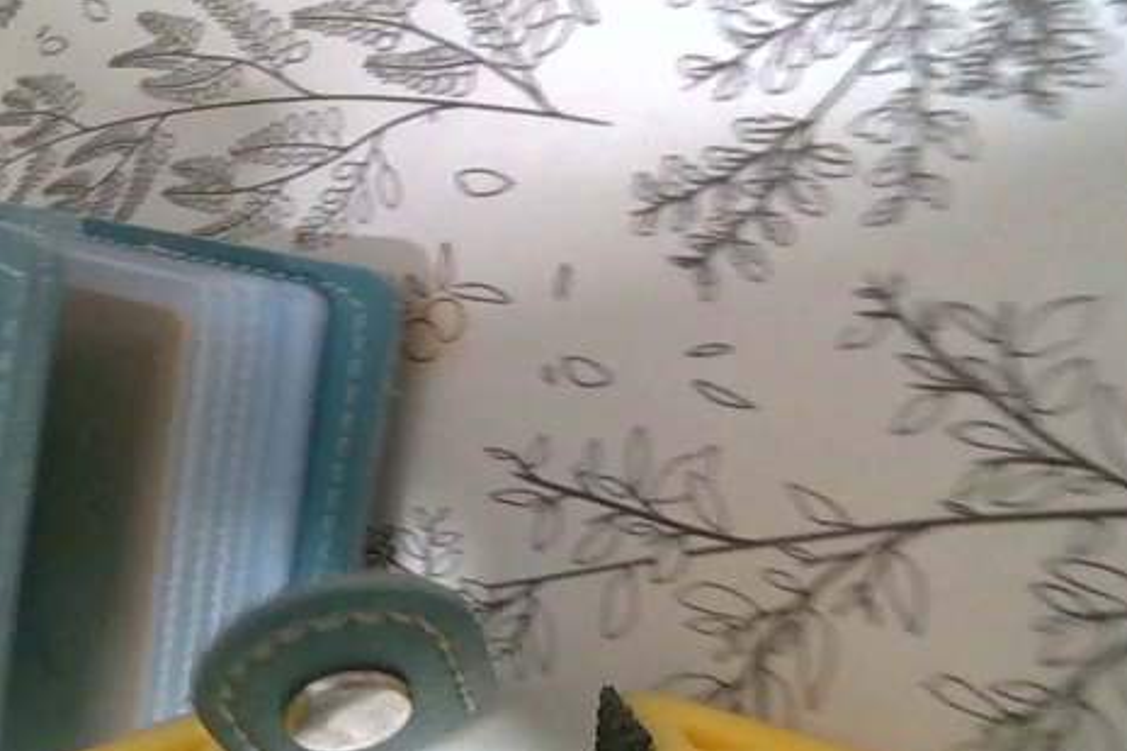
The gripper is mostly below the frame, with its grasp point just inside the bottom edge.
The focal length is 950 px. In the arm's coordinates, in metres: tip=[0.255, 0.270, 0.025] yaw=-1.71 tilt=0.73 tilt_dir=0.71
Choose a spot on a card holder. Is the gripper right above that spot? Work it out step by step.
Card holder: at (137, 416)
Going straight down, the gripper lands at: (444, 740)
Offset right in the image ~ -0.024 m
Offset up in the image ~ 0.032 m
Image right, in the arm's axes = (cos(yaw), sin(yaw)) = (cos(-1.71), sin(-1.71)) = (-0.139, -0.990)
Image up, in the arm's axes = (-sin(yaw), cos(yaw)) = (0.990, -0.139)
Move = offset right * image right + offset up * image up = -0.024 * (-0.139, -0.990) + 0.032 * (0.990, -0.139) = (0.035, 0.019) m
Target = tip + move = (0.255, 0.270) + (0.035, 0.019) = (0.290, 0.289) m
Distance to move = sqrt(0.035**2 + 0.019**2) = 0.040 m
Lined up (within 0.02 m)? 0.040 >= 0.02, so no
